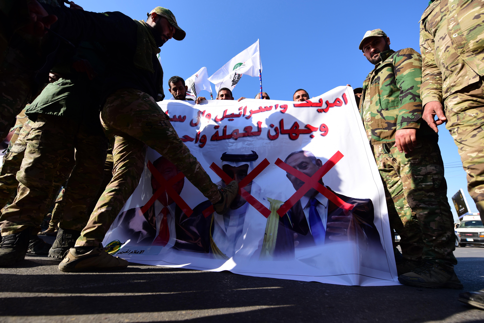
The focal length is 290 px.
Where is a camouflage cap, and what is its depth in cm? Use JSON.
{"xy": [171, 20], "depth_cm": 165.6}
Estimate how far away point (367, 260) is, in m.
1.345
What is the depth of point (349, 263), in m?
1.312
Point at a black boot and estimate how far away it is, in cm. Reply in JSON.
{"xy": [63, 243], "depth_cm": 168.0}
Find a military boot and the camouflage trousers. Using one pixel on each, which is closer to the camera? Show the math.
Military boot: pixel (90, 260), depth ≈ 128.8 cm
Camouflage trousers: pixel (129, 155), depth ≈ 157.5 cm
Compare the depths: 128.8 < 157.5
Closer to the camera: military boot
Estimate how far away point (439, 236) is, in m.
1.339
